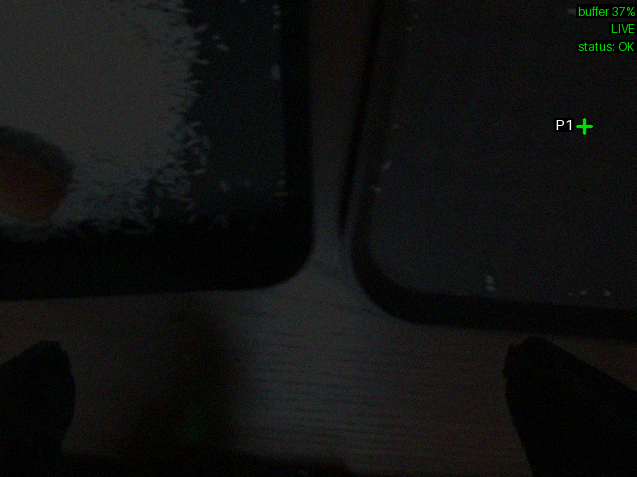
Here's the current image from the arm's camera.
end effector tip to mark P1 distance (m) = 0.23
